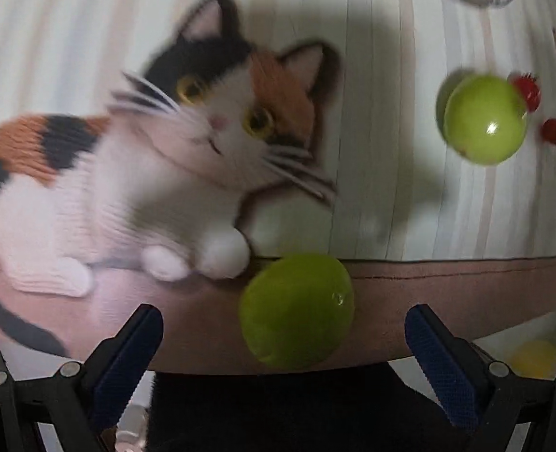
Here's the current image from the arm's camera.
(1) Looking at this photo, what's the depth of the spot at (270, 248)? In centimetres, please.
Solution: Its depth is about 16.1 centimetres.
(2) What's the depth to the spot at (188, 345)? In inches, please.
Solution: Depth: 6.5 inches.
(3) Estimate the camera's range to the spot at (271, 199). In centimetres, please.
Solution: 15.6 centimetres, roughly.
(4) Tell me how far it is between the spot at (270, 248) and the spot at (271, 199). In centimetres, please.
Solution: approx 2.7 centimetres
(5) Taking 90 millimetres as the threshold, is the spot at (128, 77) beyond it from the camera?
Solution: Yes
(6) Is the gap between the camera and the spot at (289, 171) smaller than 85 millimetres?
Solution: No
